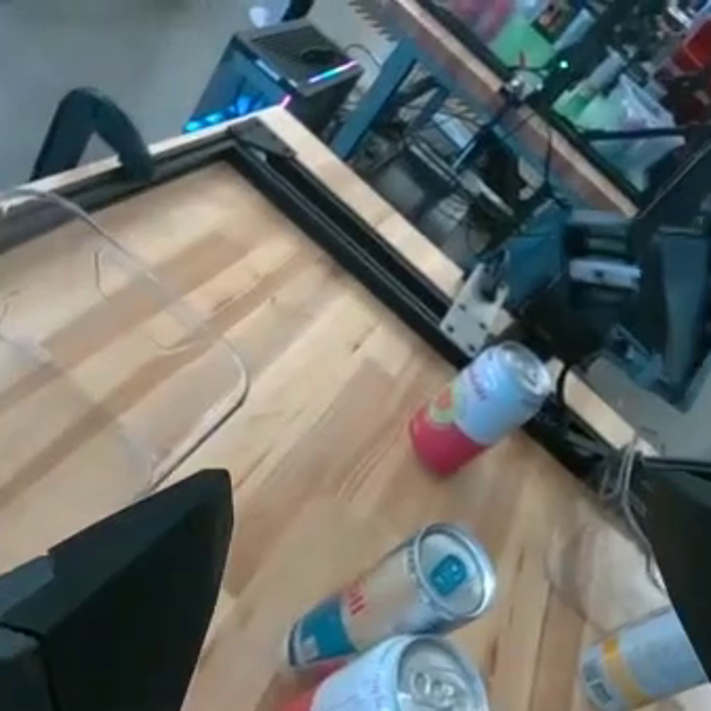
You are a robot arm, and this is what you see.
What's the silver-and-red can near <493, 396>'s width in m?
0.062
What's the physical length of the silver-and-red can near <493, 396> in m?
0.130
